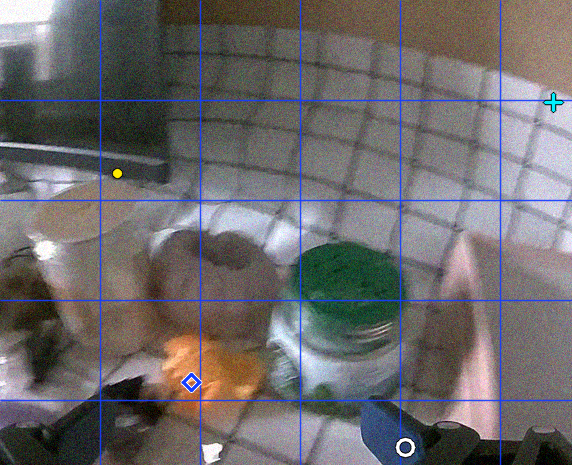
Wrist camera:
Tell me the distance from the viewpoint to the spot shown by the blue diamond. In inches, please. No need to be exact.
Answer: The camera is 10 in from the spot shown by the blue diamond.
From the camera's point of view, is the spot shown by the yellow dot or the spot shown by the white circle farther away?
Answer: The spot shown by the yellow dot is further away.
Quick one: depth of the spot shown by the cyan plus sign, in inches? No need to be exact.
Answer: Looks like 12 in.
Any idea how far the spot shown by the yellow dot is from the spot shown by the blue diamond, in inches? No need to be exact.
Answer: Roughly 7 in.
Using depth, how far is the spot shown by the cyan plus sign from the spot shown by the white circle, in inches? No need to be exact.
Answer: Approximately 12 in.
